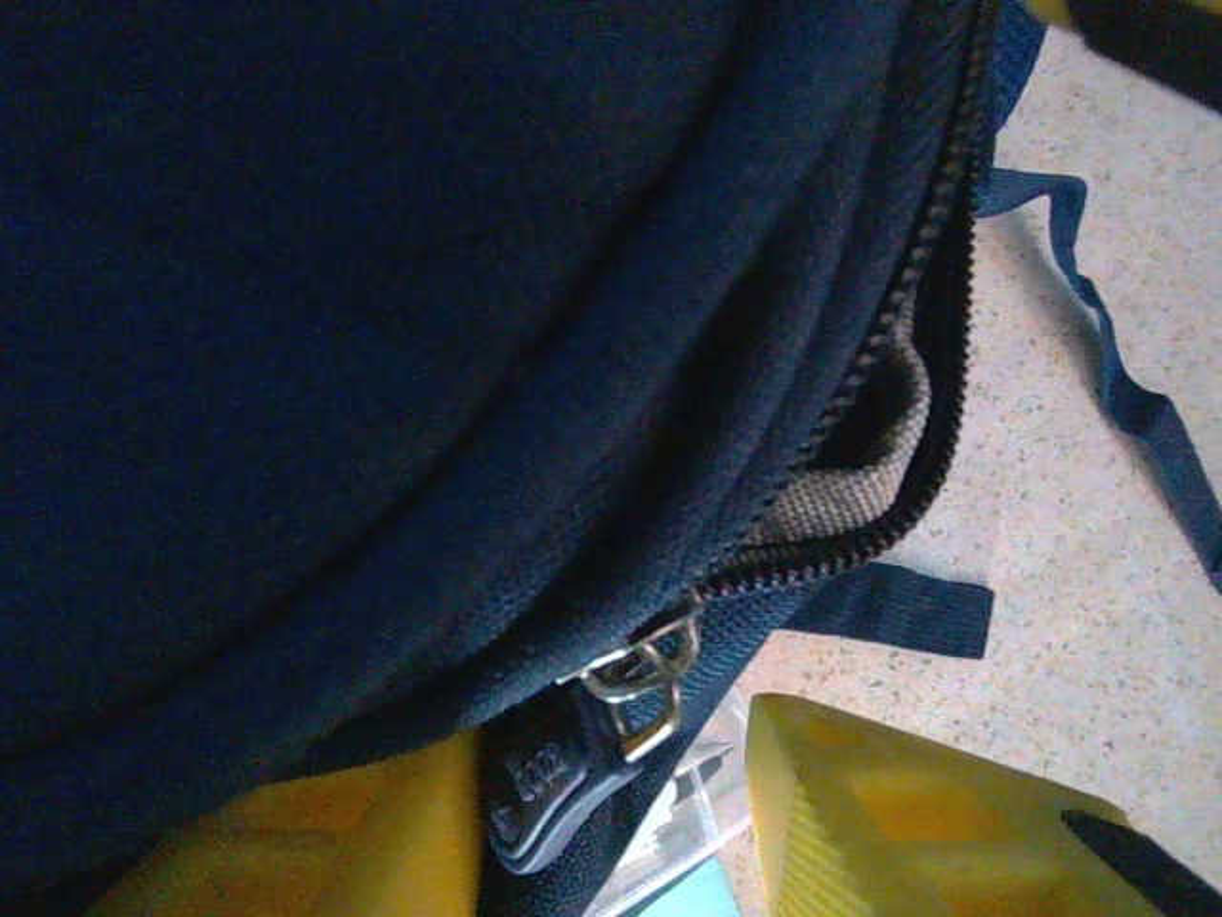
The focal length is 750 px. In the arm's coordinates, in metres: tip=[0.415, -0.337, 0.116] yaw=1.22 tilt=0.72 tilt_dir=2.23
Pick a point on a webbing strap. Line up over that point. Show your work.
Webbing strap: at (898, 612)
Where the gripper would land: (451, 640)
Gap right in the image ≈ 0.145 m
Gap up in the image ≈ 0.002 m
Image right, in the arm's axes = (cos(yaw), sin(yaw)) = (cos(1.22), sin(1.22)) = (0.344, 0.939)
Image up, in the arm's axes = (-sin(yaw), cos(yaw)) = (-0.939, 0.344)
Move = gap right × image right + gap up × image up = 0.145 × (0.344, 0.939) + 0.002 × (-0.939, 0.344) = (0.048, 0.137) m
Target = tip + move = (0.415, -0.337) + (0.048, 0.137) = (0.463, -0.200) m
Distance to move = √(0.048² + 0.137²) = 0.145 m
Lined up to begin with (within 0.02 m)? 0.145 ≥ 0.02, so no
